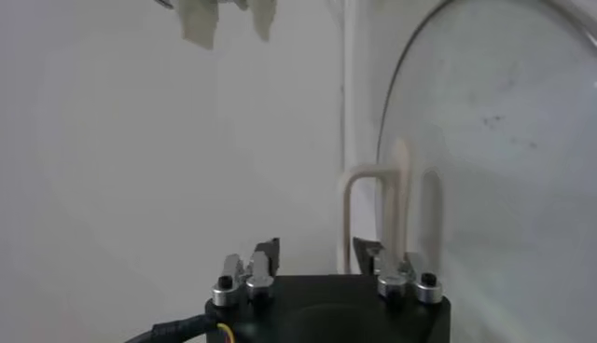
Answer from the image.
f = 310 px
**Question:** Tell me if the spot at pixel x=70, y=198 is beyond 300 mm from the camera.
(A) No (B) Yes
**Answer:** B

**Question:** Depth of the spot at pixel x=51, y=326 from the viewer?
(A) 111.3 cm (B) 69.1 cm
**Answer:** B

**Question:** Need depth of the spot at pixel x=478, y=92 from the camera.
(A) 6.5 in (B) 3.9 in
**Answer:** A

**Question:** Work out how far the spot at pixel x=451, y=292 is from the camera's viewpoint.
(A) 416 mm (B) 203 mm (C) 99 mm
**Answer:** B

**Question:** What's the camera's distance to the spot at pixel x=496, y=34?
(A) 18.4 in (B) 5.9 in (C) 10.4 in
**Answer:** B

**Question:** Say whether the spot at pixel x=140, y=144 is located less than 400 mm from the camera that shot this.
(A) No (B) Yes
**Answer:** A

